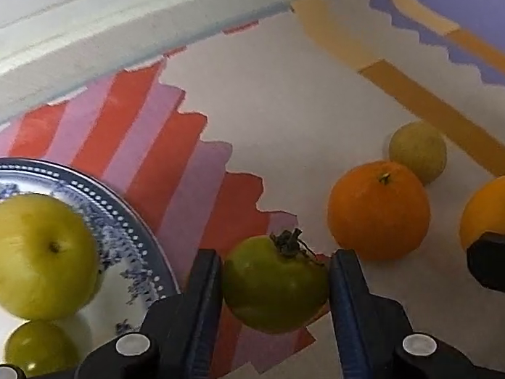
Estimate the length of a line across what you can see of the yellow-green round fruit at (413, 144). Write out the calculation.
Physical size ≈ 2.9 cm
Edge pixels: (395, 131), (445, 167)
Size in the image = √((445 − 395)² + (167 − 131)²) = 62 px
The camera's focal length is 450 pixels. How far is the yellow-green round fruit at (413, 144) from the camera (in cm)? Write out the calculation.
Distance = focal length × physical size / size in the image = 450 × 2.9 / 62 = 21.0 cm
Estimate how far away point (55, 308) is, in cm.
13.4
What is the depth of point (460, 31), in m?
0.308
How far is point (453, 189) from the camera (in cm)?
20.2
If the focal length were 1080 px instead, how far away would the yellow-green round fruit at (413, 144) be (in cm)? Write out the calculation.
Distance = focal length × physical size / size in the image = 1080 × 2.9 / 62 = 50.5 cm
